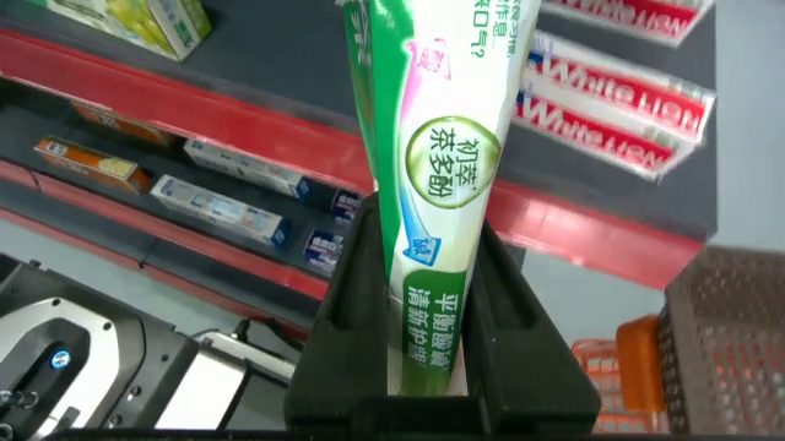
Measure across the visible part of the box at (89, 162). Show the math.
Actual size: about 20.2 cm
Edge pixels: (37, 145), (148, 182)
Size in the image = sqrt((148 - 37)^2 + (182 - 145)^2) = 117 px
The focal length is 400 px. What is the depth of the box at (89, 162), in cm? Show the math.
Depth = focal length * actual size / size in the image = 400 * 20.2 / 117 = 69.1 cm
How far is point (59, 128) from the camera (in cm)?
77.7
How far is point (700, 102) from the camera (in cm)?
21.7
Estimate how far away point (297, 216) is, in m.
0.691
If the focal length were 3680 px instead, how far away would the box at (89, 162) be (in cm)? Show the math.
Depth = focal length * actual size / size in the image = 3680 * 20.2 / 117 = 635.4 cm
